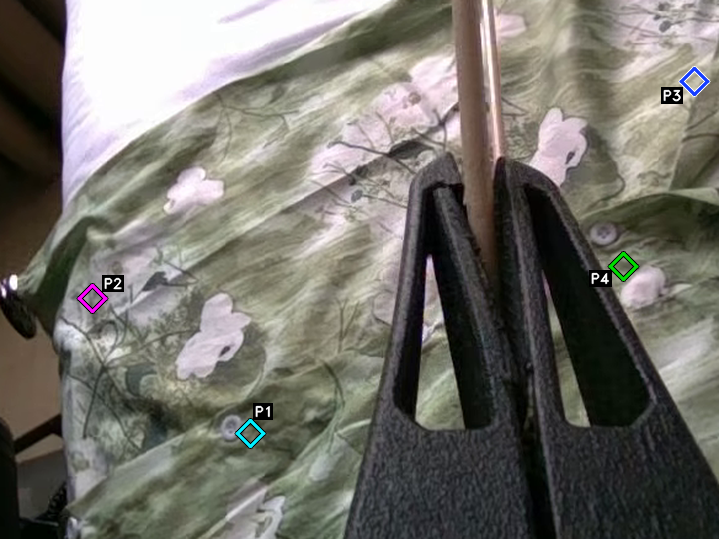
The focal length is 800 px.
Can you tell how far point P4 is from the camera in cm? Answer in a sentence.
The depth is 36.2 centimetres.
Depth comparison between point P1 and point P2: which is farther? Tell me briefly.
Looks like point P2.
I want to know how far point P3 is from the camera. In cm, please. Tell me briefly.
Close to 40.3 centimetres.
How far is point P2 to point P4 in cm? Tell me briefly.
Around 32.7 centimetres.
